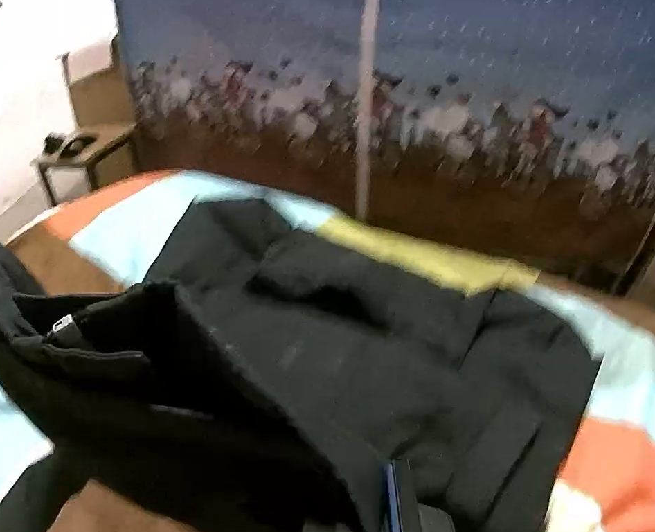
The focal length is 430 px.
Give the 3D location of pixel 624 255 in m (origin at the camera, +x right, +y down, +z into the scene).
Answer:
(0.826, -0.075, 0.998)

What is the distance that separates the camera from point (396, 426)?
0.314 metres

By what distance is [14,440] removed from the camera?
0.407 metres

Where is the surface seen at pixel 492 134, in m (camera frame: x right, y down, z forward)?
(0.362, -0.316, 0.897)

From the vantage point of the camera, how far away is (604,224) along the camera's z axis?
94.9 centimetres

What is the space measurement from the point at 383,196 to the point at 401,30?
440 mm

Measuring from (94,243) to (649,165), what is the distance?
46.04 inches

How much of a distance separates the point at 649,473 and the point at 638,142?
0.804m

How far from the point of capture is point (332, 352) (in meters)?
0.350

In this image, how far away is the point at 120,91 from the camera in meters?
1.329

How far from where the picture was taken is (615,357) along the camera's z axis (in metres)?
0.436

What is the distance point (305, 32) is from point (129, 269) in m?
0.670

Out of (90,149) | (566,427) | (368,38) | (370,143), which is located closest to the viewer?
(566,427)

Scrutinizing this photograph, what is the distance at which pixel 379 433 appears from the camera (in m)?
0.306

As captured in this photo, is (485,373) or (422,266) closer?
(485,373)

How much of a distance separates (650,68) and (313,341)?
93.4cm

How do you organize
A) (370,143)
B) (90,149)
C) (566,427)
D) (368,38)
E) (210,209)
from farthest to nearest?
(90,149) → (370,143) → (368,38) → (210,209) → (566,427)

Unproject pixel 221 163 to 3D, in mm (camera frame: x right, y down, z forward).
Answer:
(-313, -312, 1224)

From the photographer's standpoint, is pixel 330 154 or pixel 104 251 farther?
pixel 330 154

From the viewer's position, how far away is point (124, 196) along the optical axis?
0.653 metres

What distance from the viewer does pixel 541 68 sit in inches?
30.10

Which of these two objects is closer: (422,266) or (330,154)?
(422,266)

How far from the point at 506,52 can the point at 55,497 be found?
1.059m
